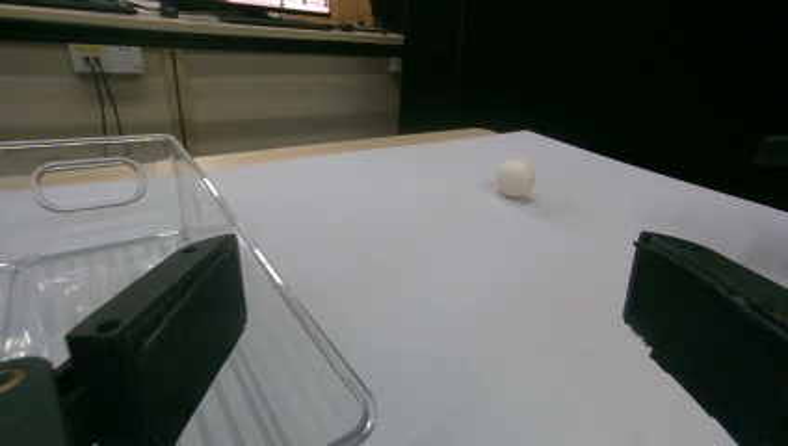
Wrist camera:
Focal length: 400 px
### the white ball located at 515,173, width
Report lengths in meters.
0.035 m or so.

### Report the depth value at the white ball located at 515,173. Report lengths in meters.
Its depth is about 0.410 m.

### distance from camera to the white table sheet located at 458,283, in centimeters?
Maybe 28.1 cm.

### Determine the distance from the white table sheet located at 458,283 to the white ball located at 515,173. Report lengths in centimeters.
Looks like 17.8 cm.

